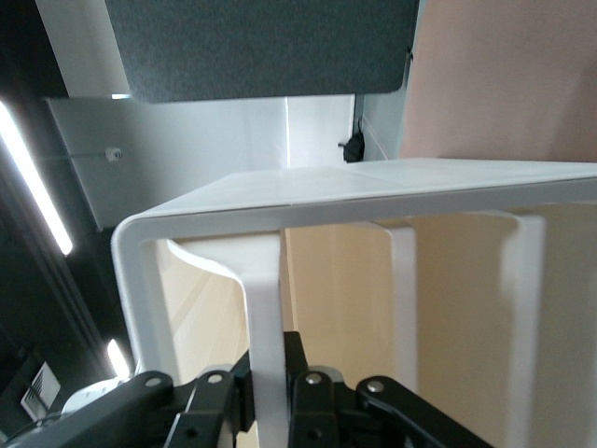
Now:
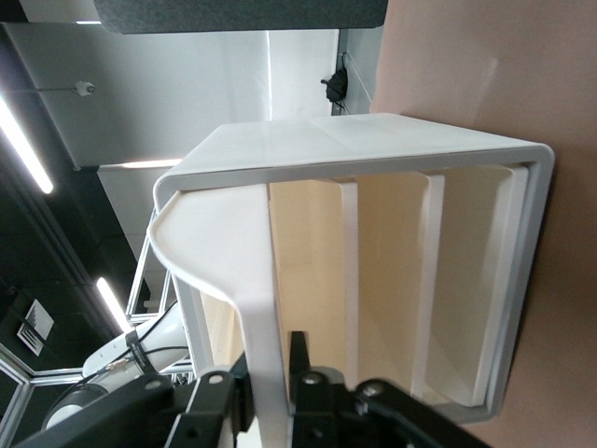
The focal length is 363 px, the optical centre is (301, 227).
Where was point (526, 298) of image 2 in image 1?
out of view
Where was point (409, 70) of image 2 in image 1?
[446, 109]
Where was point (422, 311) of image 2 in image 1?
[512, 420]
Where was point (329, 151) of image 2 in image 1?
[368, 186]
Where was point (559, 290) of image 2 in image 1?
out of view
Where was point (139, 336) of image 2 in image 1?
hidden
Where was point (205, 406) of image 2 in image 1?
on the gripper
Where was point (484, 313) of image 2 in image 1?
out of view
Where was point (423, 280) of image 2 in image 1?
[513, 373]
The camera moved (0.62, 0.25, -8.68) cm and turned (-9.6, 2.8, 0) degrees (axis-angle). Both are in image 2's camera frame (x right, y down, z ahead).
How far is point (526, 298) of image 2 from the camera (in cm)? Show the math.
In image 1: out of view, so can't triangulate
Depth by eye ≈ 31.6 cm
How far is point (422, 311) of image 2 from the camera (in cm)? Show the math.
In image 1: (512, 420)
Lens distortion: small
Without the rotation = (512, 420) rotated by (9.6, -2.8, 0) degrees = (476, 344)
Parallax in x = 476 - 422 = 54 px
Pixels from centre = 476 - 301 = 175 px
Depth = (focal length * move right - pixels from centre * move ahead) / parallax = (363 * 0.62 - 175 * (-8.68)) / 54 = (225.06 - (-1519)) / 54 = 1744.06 / 54 = 32.3 cm
